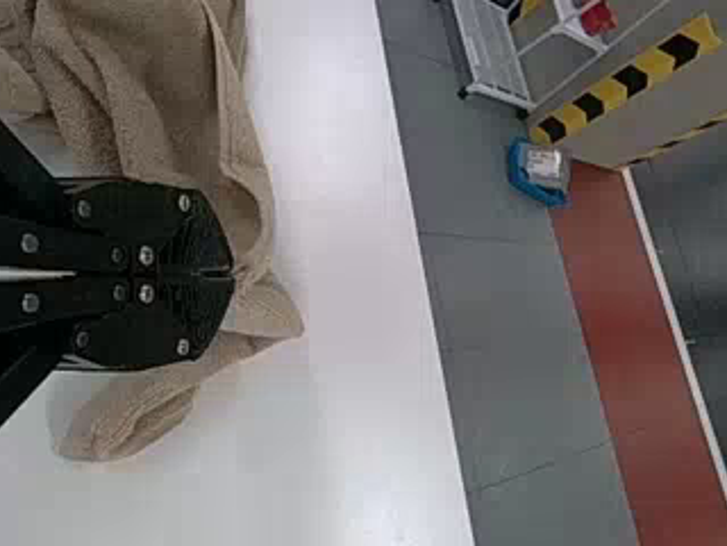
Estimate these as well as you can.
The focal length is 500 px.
Guess how far the surface at (573, 296) is from the lens.
It's 2.06m away.
Guess how far the surface at (650, 519) is from the lens.
It's 1.88m away.
Guess how far the surface at (360, 472) is from the lens.
It's 0.39m away.
Guess how far the surface at (560, 321) is from the lens.
It's 1.94m away.
Guess how far the surface at (89, 67) is from the lens.
It's 0.33m away.
Guess how far the surface at (630, 51) is from the lens.
It's 1.83m away.
I need to know if the surface at (623, 130) is closer than 5m to the camera.
Yes.
